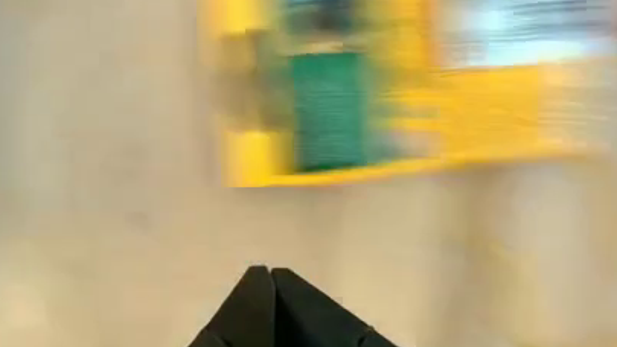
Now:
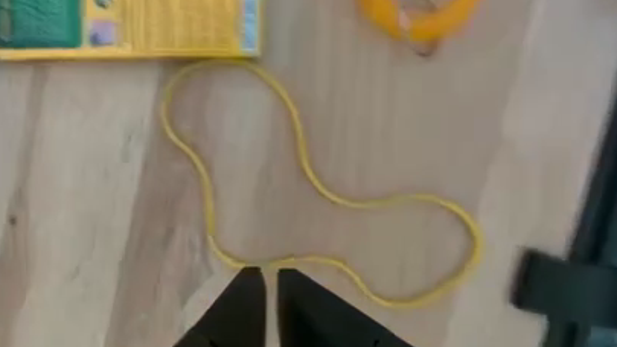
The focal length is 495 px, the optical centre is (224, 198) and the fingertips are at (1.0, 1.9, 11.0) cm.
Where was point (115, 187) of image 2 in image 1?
[406, 290]
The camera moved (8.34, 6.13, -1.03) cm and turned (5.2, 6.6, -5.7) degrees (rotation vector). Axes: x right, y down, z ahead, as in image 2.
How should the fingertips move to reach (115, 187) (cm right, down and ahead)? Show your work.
Match in image 1: (406, 290)
Lens distortion: small
Corrected for the turn = (406, 290) rotated by (-5.2, -6.6, 5.7) degrees = (335, 348)
Disparity in x = 335 - 115 = 220 px
Pixels from centre = 335 - 224 = 111 px
Depth = (focal length × move right - pixels from centre × move ahead) / disparity = (495 × 8.34 - 111 × (-1.03)) / 220 = (4128.3 - (-114.33)) / 220 = 4242.63 / 220 = 19.3 cm
Right of the camera = (x - centre x) × depth / focal length = (115 - 224) × 19.3 / 495 = -4.2 cm
Down from the camera = (y - centre y) × depth / focal length = (187 - 198) × 19.3 / 495 = -0.4 cm
Offset = (right, down, depth) - fingertips = (-4.2, -0.4, 19.3) - (1.0, 1.9, 11.0) = (-5.2, -2.3, 8.3) cm
Is that point where the fingertips would close? no
